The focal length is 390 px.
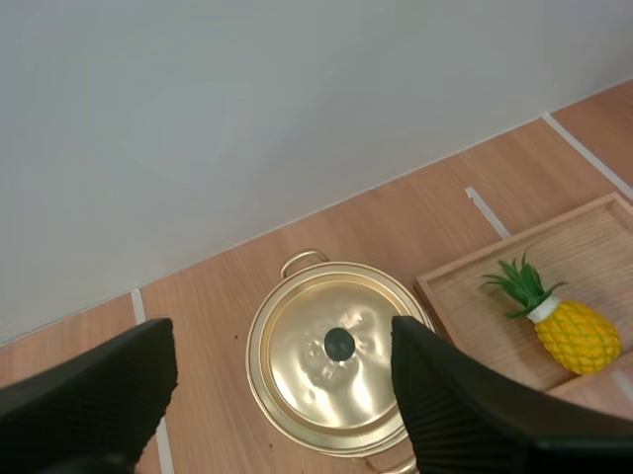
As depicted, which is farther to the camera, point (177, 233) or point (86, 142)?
point (177, 233)

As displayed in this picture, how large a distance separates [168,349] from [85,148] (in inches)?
10.11

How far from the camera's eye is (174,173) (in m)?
0.362

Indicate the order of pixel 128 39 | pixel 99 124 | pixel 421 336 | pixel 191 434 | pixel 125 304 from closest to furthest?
pixel 421 336, pixel 128 39, pixel 99 124, pixel 191 434, pixel 125 304

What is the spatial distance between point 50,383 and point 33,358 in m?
0.516

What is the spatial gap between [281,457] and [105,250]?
11.22 inches

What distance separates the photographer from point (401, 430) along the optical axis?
0.311 meters

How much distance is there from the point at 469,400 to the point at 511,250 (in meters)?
0.424

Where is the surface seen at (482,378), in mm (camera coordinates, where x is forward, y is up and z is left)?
(74, -28, -31)

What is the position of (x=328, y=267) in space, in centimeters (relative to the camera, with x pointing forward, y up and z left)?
(39.0, -3.1, -0.5)

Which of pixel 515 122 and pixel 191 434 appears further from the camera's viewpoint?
pixel 515 122

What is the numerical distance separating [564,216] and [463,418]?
0.454 metres

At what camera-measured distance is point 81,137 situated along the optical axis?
29.3 centimetres

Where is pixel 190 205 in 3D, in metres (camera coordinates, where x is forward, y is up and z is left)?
(0.409, 0.032, 0.142)

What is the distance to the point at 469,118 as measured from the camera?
0.482 metres

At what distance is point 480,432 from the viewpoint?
0.062m

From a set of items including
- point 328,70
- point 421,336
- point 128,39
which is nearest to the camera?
point 421,336

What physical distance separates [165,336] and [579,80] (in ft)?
1.979

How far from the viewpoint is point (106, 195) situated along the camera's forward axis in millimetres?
351

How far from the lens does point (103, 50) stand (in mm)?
247

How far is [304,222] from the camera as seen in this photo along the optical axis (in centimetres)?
51.4

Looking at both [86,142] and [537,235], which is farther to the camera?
[537,235]

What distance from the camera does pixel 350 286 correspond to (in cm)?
38.1
